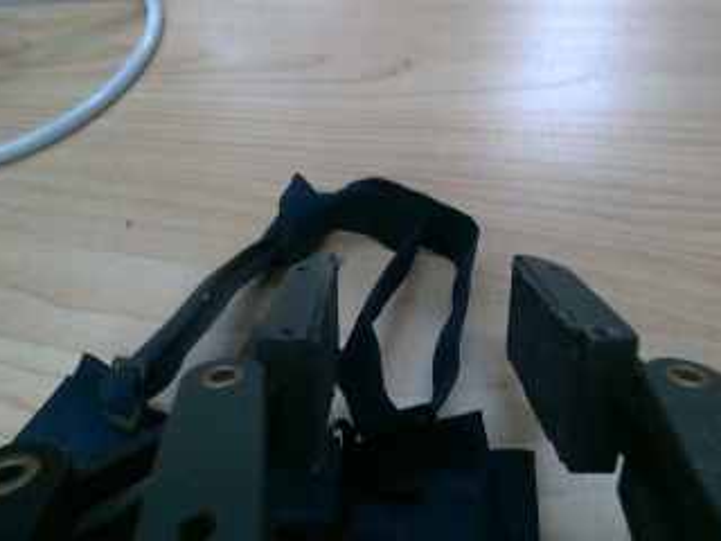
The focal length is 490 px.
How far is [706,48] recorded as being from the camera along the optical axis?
0.162 metres

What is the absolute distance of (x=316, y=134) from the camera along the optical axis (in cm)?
16.5

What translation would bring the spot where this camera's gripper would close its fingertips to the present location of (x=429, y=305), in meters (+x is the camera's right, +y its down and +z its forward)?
(0.003, 0.001, 0.016)

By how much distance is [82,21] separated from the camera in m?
0.216

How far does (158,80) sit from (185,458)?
174 mm

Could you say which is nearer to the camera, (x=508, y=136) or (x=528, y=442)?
(x=528, y=442)

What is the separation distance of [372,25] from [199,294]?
13.7 cm

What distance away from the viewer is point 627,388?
0.232ft

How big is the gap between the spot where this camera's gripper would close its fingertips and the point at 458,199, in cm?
4.5

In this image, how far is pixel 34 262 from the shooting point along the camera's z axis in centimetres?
15.2

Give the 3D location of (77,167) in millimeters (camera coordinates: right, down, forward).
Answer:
(-96, -35, 171)

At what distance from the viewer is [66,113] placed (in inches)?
7.04

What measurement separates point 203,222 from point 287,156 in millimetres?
34

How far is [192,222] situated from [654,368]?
129 mm

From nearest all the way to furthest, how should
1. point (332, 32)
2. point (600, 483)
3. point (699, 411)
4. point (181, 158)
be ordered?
point (699, 411)
point (600, 483)
point (181, 158)
point (332, 32)

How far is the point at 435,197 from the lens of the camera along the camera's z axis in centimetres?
14.5

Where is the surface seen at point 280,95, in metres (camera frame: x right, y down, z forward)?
(-0.028, -0.063, 0.177)

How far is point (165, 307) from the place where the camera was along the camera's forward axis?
138mm

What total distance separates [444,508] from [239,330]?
2.40 inches

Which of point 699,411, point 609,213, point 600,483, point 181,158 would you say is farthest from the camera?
point 181,158

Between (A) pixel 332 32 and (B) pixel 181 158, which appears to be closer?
(B) pixel 181 158

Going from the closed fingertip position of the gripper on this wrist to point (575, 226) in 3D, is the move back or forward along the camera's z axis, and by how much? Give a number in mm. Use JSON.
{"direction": "forward", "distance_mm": 22}

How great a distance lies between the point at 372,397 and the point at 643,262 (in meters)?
0.085

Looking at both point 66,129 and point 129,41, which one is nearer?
point 66,129

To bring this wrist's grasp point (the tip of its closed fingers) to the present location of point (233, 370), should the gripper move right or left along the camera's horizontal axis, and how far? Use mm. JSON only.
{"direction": "left", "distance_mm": 33}

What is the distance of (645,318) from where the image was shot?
0.117 meters

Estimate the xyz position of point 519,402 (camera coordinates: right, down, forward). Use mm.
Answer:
(37, 31, 112)
